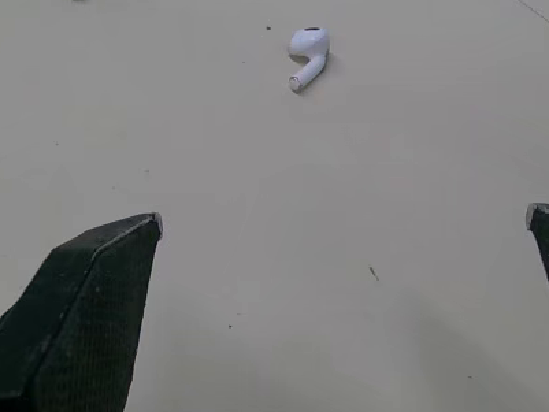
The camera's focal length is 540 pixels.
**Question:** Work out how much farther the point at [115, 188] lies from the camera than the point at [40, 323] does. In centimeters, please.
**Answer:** 11.4 cm

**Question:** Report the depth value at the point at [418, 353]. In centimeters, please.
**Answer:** 14.8 cm

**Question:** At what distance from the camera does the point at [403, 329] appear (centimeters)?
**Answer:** 15.7 cm

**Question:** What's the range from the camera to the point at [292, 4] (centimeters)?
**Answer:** 24.0 cm

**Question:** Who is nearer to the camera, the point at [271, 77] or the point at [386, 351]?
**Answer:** the point at [386, 351]

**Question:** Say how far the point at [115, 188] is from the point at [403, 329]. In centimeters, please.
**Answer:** 10.3 cm

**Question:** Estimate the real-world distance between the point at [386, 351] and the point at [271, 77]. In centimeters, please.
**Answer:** 11.9 cm

